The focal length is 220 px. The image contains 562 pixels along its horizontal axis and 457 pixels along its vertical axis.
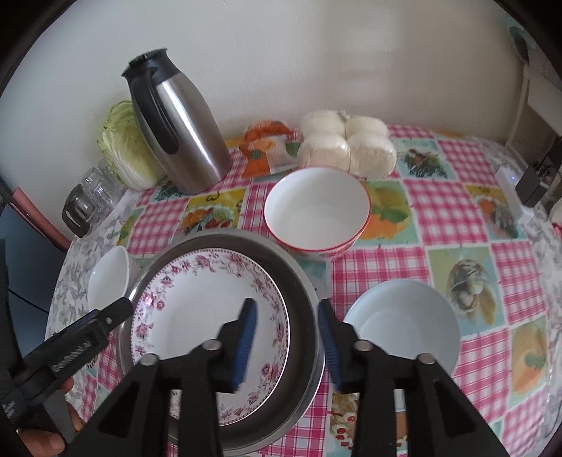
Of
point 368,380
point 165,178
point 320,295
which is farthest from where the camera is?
point 165,178

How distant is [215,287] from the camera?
22.9 centimetres

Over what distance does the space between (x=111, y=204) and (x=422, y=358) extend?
617 mm

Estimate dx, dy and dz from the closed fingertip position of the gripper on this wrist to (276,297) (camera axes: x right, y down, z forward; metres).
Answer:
(-0.008, 0.007, 0.055)

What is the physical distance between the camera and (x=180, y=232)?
0.32 metres

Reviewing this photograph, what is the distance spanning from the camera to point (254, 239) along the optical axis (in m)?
0.22

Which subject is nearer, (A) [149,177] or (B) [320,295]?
(B) [320,295]

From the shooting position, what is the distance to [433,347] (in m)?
0.15

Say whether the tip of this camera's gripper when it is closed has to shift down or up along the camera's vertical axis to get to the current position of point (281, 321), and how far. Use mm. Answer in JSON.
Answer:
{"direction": "down", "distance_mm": 26}

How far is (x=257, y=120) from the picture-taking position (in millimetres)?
435

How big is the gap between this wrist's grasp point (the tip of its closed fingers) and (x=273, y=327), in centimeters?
7.0

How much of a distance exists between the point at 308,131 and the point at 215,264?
23.3 cm

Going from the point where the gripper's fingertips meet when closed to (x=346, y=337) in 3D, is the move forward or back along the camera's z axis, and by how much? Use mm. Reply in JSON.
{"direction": "back", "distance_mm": 45}

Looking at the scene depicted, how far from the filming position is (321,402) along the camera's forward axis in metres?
0.17

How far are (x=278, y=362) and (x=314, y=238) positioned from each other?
0.503 feet

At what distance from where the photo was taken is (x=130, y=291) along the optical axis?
212 millimetres

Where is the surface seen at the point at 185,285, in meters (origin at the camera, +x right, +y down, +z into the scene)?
(-0.116, 0.044, 0.231)

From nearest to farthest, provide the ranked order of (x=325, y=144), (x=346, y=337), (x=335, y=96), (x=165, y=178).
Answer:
(x=346, y=337), (x=325, y=144), (x=335, y=96), (x=165, y=178)

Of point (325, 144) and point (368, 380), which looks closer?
point (368, 380)

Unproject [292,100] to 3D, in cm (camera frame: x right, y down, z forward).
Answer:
(1.7, -31.9, 38.7)

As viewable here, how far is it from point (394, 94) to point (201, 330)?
0.55 metres

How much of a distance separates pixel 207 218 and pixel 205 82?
1.042 feet

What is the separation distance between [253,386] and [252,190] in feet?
0.91

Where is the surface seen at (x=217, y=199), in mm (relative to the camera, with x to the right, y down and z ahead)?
(-112, -80, 344)

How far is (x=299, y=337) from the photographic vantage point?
0.16 m

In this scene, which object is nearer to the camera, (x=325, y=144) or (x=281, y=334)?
(x=281, y=334)

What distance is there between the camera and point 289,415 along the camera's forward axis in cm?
12.9
